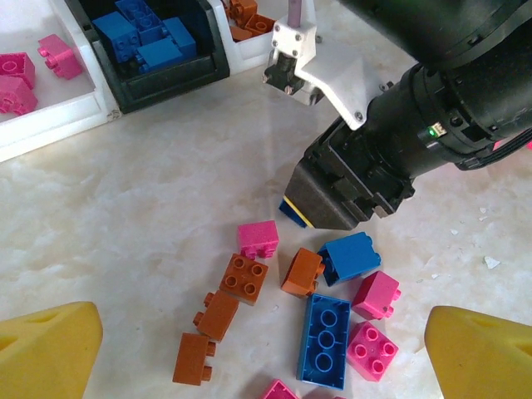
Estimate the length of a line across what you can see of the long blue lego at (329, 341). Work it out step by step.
True span ≈ 3.4 cm
Edge pixels: (302, 338), (346, 344)
Span in pixels = sqrt((346 - 302)^2 + (344 - 338)^2) = 44 px
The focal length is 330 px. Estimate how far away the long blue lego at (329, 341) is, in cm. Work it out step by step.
Depth = focal length * true span / span in pixels = 330 * 3.4 / 44 = 25.5 cm
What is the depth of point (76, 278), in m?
0.27
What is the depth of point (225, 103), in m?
0.37
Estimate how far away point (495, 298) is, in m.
0.30
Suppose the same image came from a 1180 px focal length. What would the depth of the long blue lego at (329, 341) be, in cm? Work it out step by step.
Depth = focal length * true span / span in pixels = 1180 * 3.4 / 44 = 91.2 cm
